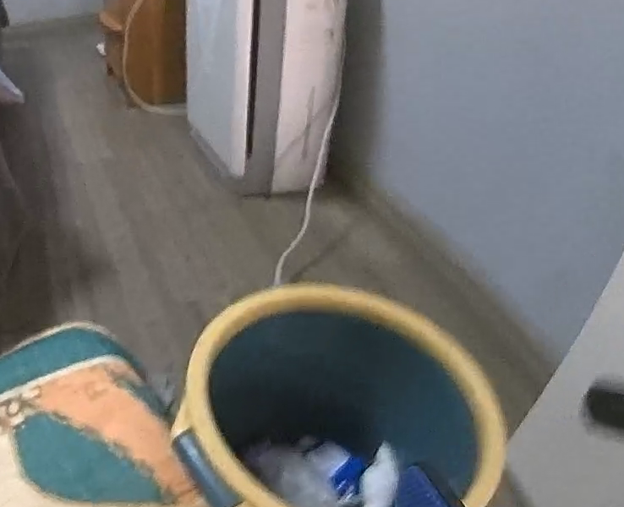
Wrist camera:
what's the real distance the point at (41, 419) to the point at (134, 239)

25.8 inches

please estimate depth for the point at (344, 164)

48.9 inches

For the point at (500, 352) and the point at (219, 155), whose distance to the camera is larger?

the point at (219, 155)

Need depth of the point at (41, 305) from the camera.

30.6 inches

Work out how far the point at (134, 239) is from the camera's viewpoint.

38.2 inches

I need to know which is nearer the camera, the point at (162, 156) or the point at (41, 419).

the point at (41, 419)

